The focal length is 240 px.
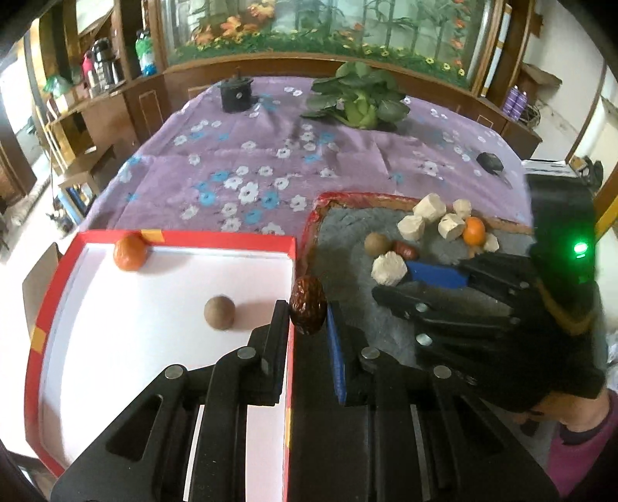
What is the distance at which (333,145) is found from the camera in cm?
31.6

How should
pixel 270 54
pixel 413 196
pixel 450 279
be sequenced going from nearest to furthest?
1. pixel 450 279
2. pixel 413 196
3. pixel 270 54

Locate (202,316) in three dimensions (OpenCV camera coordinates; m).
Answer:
(-0.080, 0.049, 0.167)

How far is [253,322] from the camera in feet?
0.55

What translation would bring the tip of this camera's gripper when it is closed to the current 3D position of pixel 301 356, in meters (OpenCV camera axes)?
(-0.003, 0.039, 0.027)

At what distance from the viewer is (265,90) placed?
1.476 feet

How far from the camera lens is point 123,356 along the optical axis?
5.35 inches

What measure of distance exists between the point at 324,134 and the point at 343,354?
34.0 centimetres

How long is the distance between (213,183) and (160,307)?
0.16m

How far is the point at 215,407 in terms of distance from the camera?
52 mm

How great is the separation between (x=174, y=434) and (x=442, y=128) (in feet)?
1.99

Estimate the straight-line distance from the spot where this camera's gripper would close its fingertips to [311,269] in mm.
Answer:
71

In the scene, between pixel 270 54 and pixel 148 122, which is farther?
pixel 148 122

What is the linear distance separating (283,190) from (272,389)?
0.22m

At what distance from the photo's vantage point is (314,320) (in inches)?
4.55

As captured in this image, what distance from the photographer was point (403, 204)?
0.24m

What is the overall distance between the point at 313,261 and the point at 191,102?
1.556 feet

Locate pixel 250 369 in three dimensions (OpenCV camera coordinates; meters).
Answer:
(-0.019, 0.040, 0.073)

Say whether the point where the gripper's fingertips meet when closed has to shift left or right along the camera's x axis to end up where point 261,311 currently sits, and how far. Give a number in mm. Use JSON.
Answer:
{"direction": "left", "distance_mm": 34}

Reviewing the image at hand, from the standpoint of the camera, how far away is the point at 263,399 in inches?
2.61

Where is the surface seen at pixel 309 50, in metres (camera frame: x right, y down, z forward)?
(0.016, -1.015, 0.878)

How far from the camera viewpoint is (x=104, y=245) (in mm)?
195

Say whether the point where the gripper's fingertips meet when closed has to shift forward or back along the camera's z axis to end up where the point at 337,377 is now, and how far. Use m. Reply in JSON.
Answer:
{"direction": "back", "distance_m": 0.056}

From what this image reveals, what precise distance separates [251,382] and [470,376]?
0.10 m

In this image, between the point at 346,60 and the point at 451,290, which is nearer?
the point at 451,290

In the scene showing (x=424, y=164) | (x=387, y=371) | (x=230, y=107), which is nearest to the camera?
(x=387, y=371)
